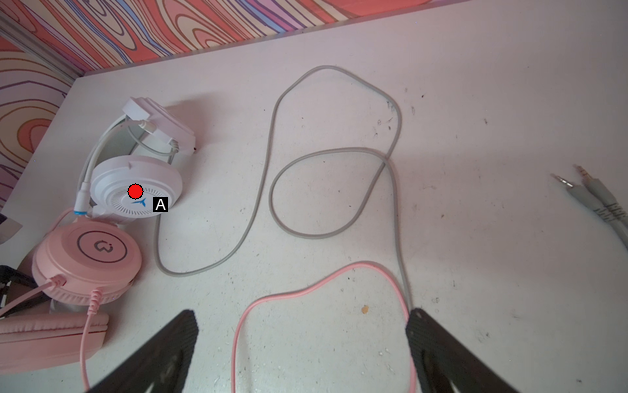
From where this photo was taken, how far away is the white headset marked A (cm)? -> 27.3 cm
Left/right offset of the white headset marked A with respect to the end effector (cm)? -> 20.1 cm left
